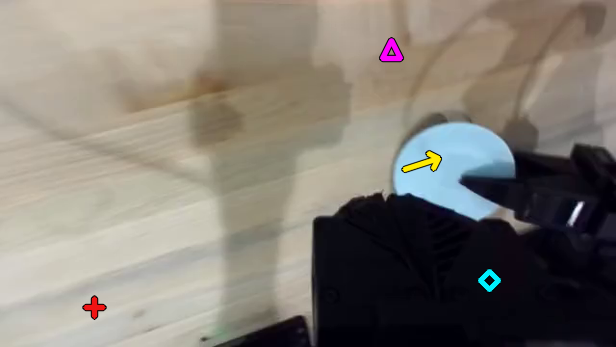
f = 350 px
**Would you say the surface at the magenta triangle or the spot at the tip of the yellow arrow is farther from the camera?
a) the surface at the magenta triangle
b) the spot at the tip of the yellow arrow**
b

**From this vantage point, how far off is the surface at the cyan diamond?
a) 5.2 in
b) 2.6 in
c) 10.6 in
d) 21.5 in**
a

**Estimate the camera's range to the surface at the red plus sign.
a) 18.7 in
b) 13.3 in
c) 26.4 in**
b

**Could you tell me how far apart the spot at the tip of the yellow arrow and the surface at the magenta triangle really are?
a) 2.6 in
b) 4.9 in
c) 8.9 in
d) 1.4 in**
b

